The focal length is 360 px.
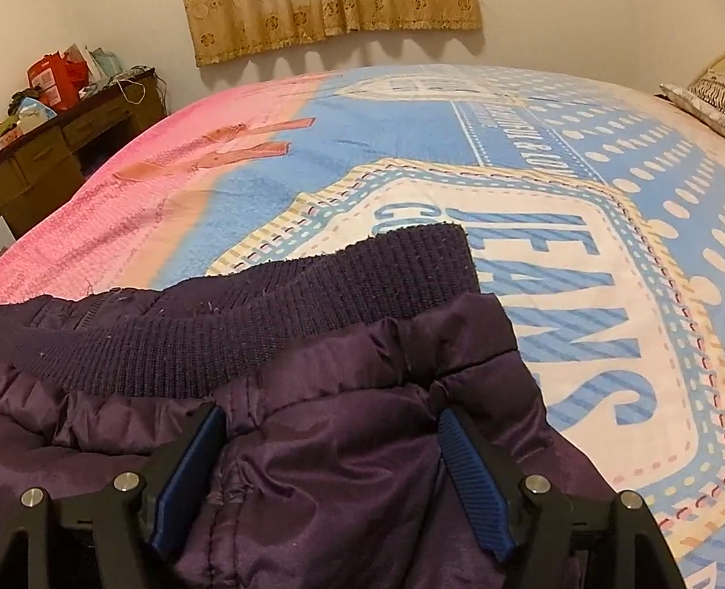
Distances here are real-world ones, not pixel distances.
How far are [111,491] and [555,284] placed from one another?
199mm

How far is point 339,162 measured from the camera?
1.038 feet

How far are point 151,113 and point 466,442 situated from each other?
2.05 metres

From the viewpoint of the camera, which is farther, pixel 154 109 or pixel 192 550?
pixel 154 109

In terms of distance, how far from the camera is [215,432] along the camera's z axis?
0.298 ft

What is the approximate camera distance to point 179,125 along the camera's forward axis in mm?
587

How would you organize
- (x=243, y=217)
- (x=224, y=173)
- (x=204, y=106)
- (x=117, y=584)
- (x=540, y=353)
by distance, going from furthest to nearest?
(x=204, y=106)
(x=224, y=173)
(x=243, y=217)
(x=540, y=353)
(x=117, y=584)

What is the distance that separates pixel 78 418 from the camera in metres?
0.10

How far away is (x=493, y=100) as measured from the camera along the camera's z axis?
1.545 feet

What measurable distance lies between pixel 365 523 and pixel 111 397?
0.346 ft

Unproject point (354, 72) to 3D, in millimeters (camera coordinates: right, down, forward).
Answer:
(-7, -574, 788)

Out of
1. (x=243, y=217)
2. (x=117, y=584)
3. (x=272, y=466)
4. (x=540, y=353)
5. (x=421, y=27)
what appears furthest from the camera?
(x=421, y=27)

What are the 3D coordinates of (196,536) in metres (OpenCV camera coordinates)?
(-0.037, 0.055, 0.060)

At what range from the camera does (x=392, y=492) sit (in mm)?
77

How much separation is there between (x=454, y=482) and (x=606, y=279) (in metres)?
0.15

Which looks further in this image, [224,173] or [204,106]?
[204,106]

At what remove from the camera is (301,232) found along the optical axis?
23.7 cm

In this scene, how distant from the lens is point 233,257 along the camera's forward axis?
22.9 cm

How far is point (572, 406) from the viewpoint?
4.71 inches

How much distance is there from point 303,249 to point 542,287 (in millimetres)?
143

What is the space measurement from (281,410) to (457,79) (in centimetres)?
72.7

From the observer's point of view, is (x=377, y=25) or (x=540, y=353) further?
(x=377, y=25)

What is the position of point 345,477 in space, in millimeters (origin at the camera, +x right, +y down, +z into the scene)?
(-4, 45, 80)
